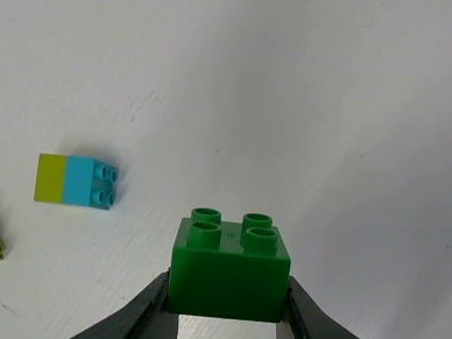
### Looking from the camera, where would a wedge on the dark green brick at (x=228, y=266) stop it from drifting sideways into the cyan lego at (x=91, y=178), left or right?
left

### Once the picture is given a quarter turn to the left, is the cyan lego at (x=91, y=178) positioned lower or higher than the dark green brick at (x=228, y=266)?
lower

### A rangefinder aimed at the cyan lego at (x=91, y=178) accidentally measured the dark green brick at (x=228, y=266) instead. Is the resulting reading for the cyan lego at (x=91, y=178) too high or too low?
too low

